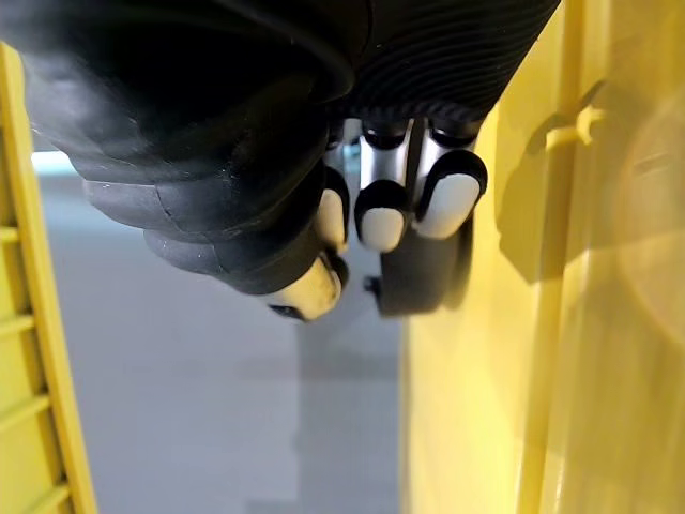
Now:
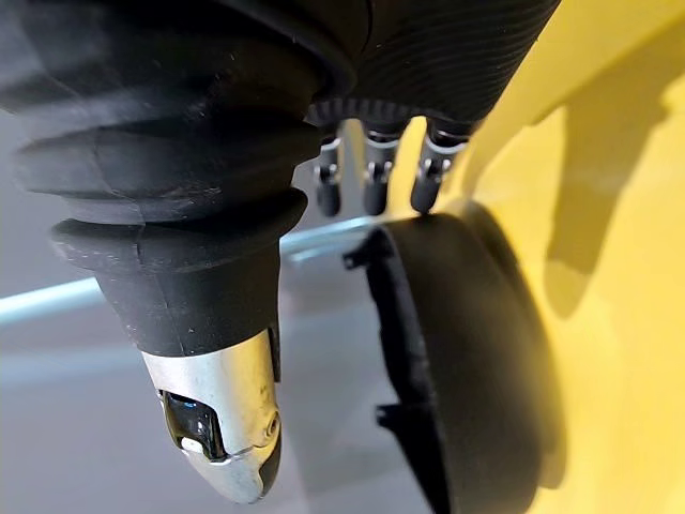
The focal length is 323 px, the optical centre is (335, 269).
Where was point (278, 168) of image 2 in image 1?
on the gripper
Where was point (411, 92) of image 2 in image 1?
on the gripper
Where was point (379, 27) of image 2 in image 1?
on the gripper
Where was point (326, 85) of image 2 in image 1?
on the gripper
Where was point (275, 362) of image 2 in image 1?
on the gripper
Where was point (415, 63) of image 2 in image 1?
on the gripper
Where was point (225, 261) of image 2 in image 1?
on the gripper
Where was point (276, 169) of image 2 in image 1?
on the gripper
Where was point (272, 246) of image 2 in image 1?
on the gripper
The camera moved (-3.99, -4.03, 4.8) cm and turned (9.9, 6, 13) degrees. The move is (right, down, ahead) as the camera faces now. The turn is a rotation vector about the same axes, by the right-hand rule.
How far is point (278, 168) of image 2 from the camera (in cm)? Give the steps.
In image 1: it moves with the camera, so can't triangulate
Estimated depth ≈ 6.3 cm
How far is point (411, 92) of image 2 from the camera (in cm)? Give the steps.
In image 1: it moves with the camera, so can't triangulate
Estimated depth ≈ 9.2 cm
